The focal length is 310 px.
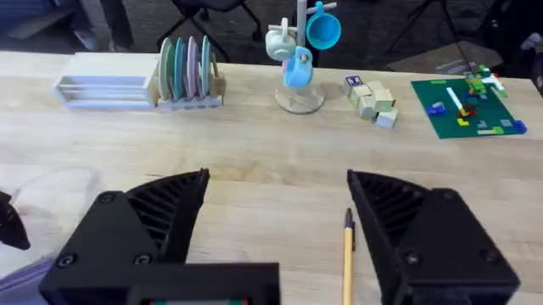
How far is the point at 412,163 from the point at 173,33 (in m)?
2.176

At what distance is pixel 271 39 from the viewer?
0.532 metres

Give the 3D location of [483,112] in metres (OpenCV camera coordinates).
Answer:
(0.407, -0.070, 0.608)

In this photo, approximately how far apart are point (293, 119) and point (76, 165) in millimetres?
397

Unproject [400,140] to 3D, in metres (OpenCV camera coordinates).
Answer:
(0.230, -0.015, 0.573)

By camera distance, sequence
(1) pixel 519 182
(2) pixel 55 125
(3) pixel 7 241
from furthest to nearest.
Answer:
(2) pixel 55 125
(1) pixel 519 182
(3) pixel 7 241

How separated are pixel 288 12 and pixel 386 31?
792 mm

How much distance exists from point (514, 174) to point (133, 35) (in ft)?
8.029

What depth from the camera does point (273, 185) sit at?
514mm

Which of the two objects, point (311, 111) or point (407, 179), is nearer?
point (407, 179)

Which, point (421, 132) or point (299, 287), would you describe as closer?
point (299, 287)

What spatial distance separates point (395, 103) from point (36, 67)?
80.7 cm

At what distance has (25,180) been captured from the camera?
52.4 centimetres

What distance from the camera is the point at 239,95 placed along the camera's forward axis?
0.651m

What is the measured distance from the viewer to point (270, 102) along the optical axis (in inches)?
25.11

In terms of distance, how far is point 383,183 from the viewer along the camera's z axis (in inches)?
6.29

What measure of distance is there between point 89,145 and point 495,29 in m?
2.590

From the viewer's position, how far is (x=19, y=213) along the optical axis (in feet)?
1.592

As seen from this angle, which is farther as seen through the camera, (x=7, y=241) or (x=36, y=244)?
(x=36, y=244)

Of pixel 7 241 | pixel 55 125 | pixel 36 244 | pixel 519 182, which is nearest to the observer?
pixel 7 241

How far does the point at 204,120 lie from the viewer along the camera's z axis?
606 mm

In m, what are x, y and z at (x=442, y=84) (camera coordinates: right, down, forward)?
(0.356, -0.136, 0.661)

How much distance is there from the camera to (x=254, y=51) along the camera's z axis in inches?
86.82
